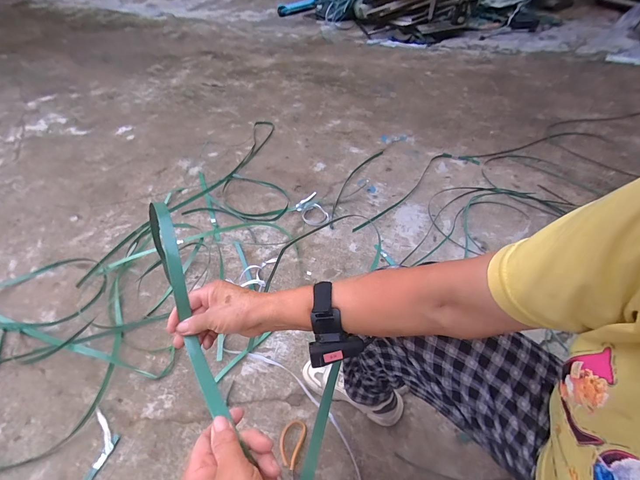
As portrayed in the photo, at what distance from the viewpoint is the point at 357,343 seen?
38.9 centimetres

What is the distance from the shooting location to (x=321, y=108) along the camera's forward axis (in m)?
1.693

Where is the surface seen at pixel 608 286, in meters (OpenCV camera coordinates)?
(0.194, 0.031, 0.206)

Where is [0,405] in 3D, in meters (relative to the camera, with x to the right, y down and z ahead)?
(-0.815, 0.423, 0.760)

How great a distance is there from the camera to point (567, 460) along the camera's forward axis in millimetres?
259

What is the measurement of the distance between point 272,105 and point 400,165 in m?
0.877

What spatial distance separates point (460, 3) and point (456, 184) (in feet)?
4.675

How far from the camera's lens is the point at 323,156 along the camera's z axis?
1437 mm

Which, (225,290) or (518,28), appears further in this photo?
(518,28)

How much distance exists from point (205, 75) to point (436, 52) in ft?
5.048

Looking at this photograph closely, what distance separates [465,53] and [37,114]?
8.487 ft

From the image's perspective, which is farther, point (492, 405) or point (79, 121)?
point (79, 121)

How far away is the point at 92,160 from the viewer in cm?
146.7

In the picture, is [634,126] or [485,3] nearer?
[634,126]

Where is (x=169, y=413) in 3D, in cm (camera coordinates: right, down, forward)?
(-37.1, 42.9, 74.0)

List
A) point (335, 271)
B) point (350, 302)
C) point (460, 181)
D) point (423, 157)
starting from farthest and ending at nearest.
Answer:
point (423, 157), point (460, 181), point (335, 271), point (350, 302)

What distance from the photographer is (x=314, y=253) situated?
1.066 meters

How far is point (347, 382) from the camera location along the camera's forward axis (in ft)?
2.082

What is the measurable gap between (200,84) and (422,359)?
2.200m

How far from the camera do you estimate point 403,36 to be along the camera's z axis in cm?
213.7

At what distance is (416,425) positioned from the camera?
70.6cm

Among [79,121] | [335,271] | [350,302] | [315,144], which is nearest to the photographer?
[350,302]

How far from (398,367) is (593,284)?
311mm
